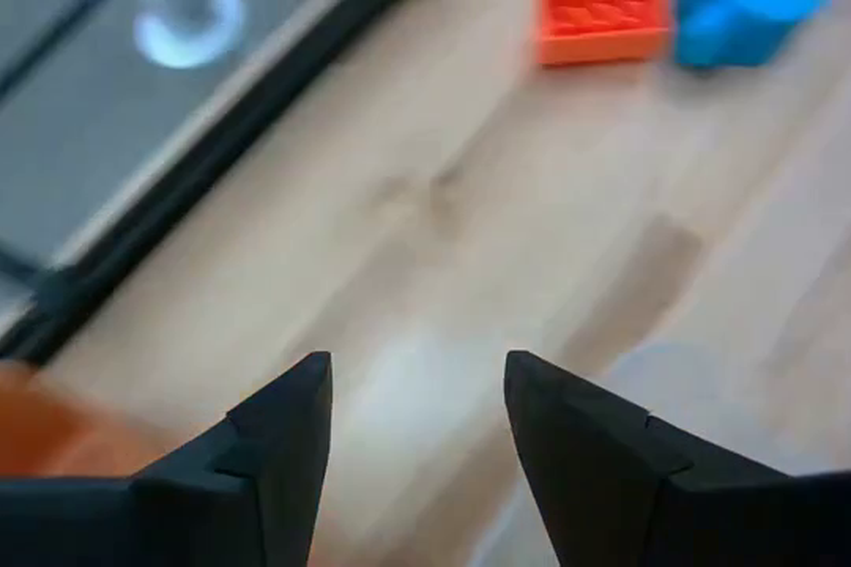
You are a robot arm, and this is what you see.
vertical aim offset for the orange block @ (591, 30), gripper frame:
Up 9 cm.
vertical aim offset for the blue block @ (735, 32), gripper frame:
Up 9 cm.
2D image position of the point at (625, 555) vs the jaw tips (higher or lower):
Lower.
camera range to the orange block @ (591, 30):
26 cm.
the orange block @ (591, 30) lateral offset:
Right 10 cm.
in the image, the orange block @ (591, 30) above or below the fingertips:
Above.
